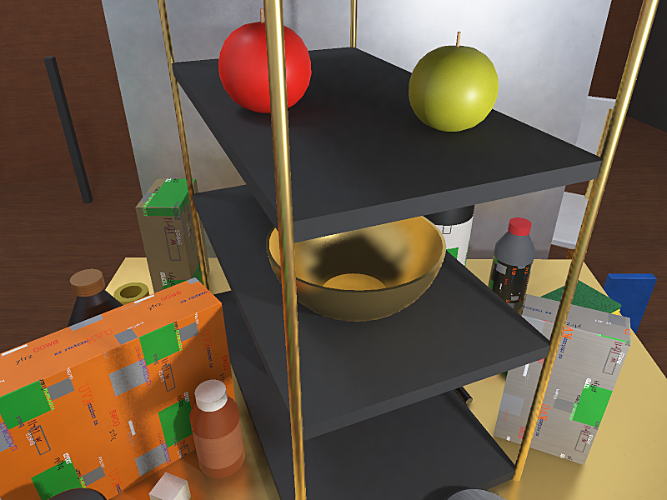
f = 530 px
**Depth of the box seen at (x=569, y=382) from the viewer (metres)? Just the number.**
0.527

**What depth would a depth sensor at the camera report for the bottle seen at (x=217, y=430) (metres)? Just the number.**
0.522

**More than 0.4 m between the camera and the bowl seen at (x=364, y=268)?**
yes

**Is it more than 1 m from the camera to the spot at pixel (x=42, y=437)?**
no

